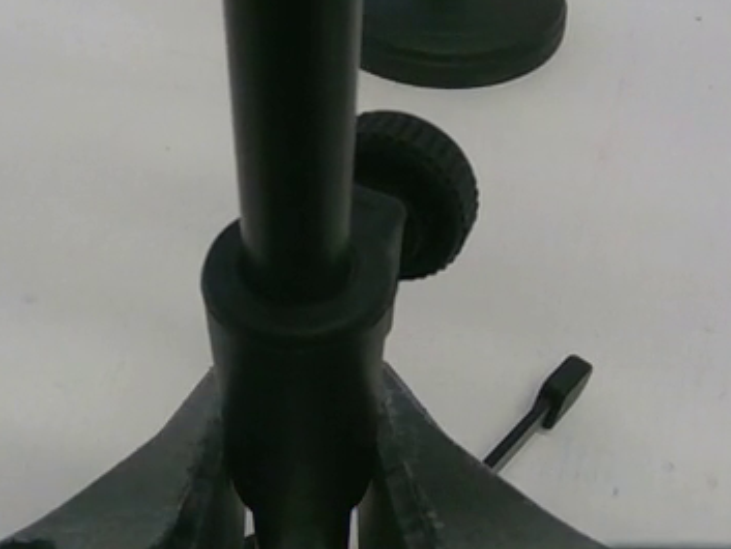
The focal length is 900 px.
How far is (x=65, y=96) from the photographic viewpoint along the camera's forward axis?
35.8 cm

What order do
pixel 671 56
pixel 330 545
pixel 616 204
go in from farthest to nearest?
pixel 671 56, pixel 616 204, pixel 330 545

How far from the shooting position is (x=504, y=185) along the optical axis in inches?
13.06

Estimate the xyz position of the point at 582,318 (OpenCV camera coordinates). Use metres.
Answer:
(0.069, 0.014, 0.291)

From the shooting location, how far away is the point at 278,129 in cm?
7.4

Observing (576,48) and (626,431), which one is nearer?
(626,431)

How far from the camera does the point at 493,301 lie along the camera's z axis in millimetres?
293

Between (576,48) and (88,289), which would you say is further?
(576,48)

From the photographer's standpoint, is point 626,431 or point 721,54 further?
point 721,54

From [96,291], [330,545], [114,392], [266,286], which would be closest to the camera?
[266,286]

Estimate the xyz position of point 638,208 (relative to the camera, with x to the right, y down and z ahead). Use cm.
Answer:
(9.7, -2.4, 32.6)

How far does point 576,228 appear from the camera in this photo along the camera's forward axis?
0.318m

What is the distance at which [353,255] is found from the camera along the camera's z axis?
92 mm

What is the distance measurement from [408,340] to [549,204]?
0.272 ft

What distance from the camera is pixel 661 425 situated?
0.264 meters

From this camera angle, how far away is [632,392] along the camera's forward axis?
0.891 feet

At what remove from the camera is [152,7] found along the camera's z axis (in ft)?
1.328

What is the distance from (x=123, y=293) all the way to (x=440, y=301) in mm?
103

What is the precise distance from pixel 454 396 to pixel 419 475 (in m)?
0.175

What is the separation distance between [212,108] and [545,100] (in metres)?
0.135

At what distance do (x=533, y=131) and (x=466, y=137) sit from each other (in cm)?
2.7

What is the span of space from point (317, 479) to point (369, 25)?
11.75 inches

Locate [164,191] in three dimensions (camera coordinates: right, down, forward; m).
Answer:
(-0.074, -0.030, 0.322)
